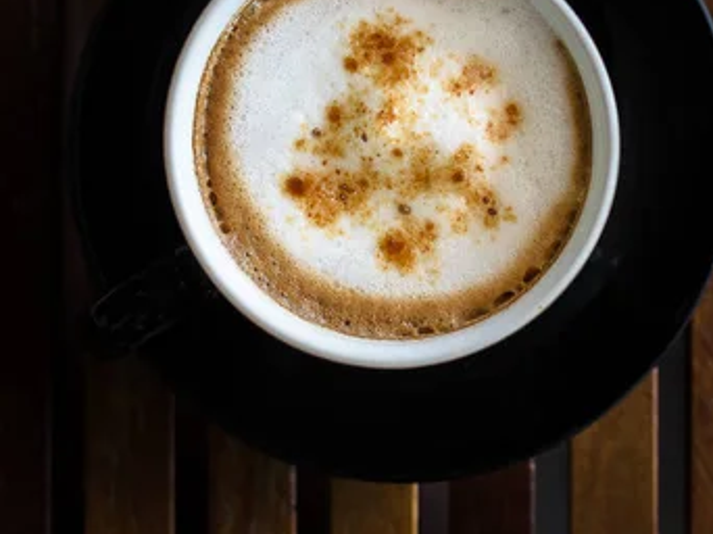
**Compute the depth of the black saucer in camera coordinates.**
423 mm.

